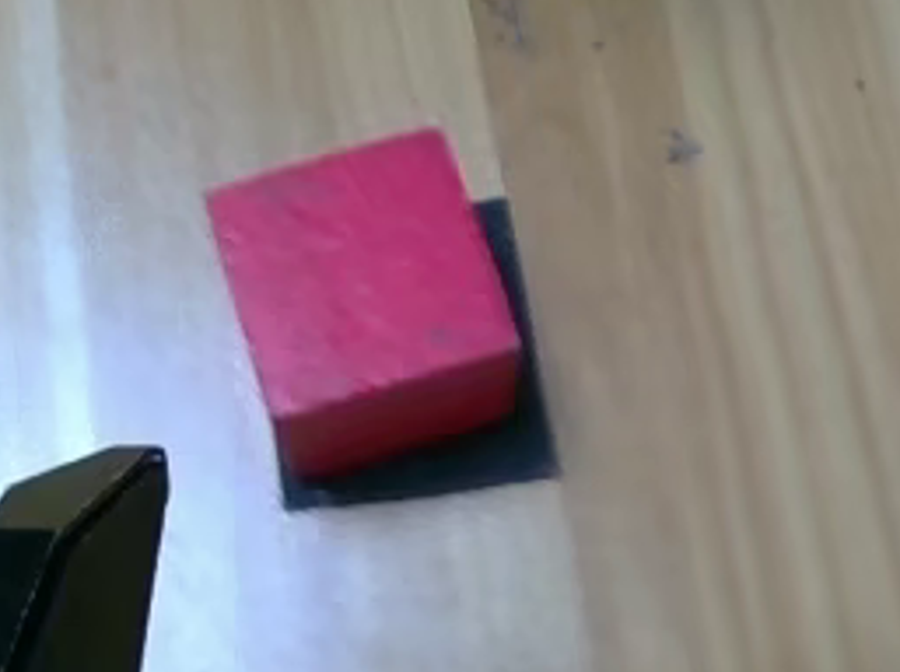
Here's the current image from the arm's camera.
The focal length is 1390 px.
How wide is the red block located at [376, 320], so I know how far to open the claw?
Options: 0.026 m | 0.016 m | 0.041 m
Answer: 0.041 m
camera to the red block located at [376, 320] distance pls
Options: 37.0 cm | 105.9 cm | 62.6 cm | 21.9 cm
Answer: 21.9 cm
